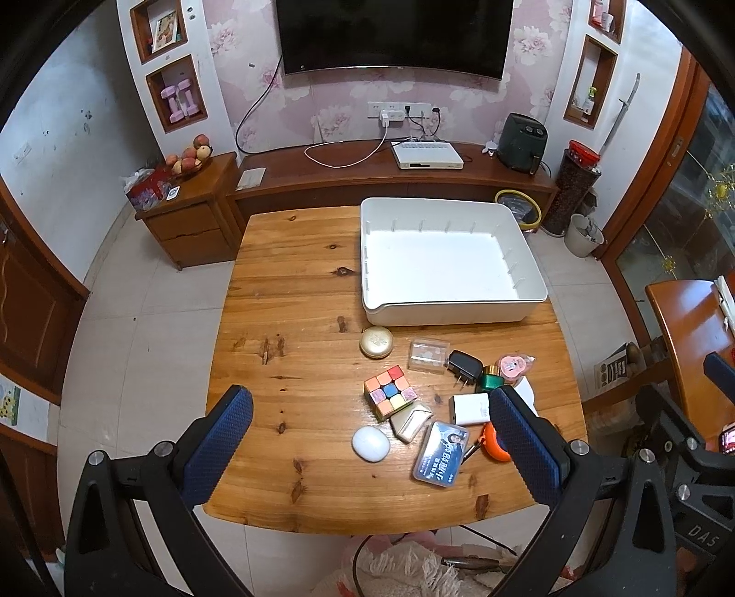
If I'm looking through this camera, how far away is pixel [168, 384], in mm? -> ~1021 millimeters
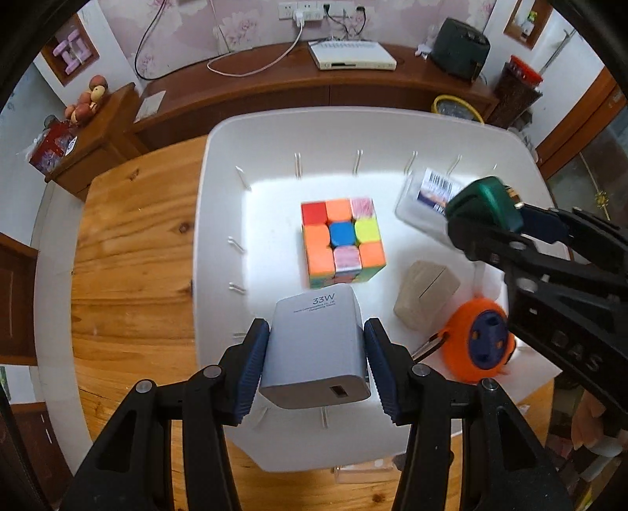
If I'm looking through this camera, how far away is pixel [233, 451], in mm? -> ~169 millimeters
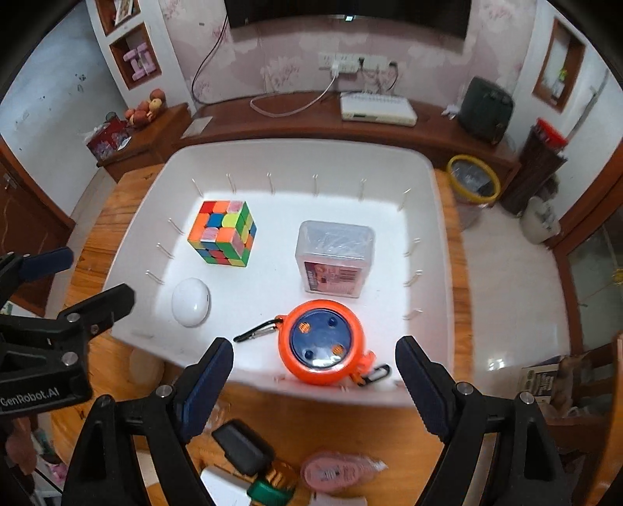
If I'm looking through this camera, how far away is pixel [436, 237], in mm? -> ~187 millimeters
